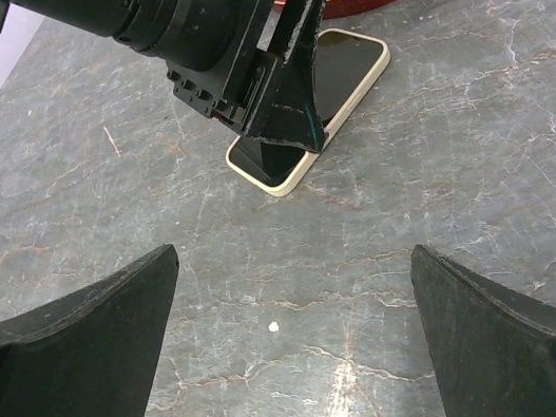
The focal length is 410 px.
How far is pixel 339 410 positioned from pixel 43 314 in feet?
0.615

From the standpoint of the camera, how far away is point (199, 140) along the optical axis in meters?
0.393

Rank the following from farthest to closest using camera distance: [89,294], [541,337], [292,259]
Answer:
[292,259] > [89,294] > [541,337]

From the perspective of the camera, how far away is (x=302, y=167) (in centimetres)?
31.0

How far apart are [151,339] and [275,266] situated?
170 mm

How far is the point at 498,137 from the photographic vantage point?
0.830 feet

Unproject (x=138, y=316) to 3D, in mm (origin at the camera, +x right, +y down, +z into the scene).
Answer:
(-38, 30, 117)

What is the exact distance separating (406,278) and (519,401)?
0.171 metres

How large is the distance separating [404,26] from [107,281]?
31.6 centimetres

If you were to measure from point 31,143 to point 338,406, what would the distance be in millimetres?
532

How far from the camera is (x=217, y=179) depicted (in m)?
0.359

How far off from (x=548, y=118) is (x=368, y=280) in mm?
149

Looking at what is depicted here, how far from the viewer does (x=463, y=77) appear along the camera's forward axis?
0.283m

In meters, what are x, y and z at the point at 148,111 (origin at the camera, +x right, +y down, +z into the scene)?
(-0.143, -0.107, 0.459)

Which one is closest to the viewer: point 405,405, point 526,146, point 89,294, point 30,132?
point 89,294

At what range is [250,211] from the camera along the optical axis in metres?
0.325

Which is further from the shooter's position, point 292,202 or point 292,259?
point 292,202

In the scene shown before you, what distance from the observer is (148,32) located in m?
0.205

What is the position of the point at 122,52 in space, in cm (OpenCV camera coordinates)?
(-20.7, -20.9, 55.3)

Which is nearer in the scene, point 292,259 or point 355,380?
point 355,380

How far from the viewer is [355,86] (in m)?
0.316

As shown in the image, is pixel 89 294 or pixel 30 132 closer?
pixel 89 294

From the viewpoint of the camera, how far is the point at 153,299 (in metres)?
0.128
